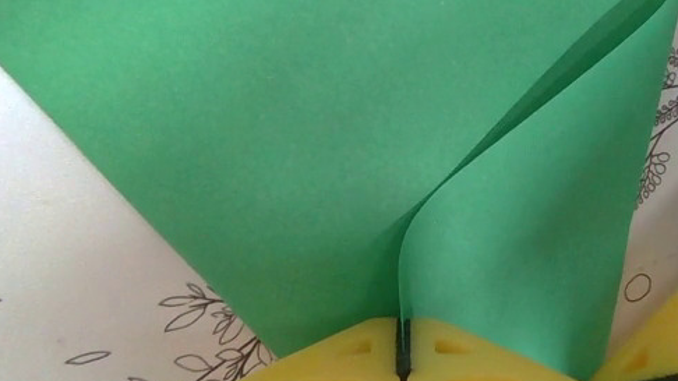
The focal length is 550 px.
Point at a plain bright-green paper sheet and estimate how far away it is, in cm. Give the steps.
Pixel: (355, 46)
Edges: (28, 93), (657, 93)
Apparent size = 657 - 28 = 629 px
Physical size: about 10.2 cm
Depth = focal length * physical size / apparent size = 550 * 10.2 / 629 = 8.9 cm
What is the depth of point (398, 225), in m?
0.09
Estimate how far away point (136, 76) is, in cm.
7.6
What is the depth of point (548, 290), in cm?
9.8
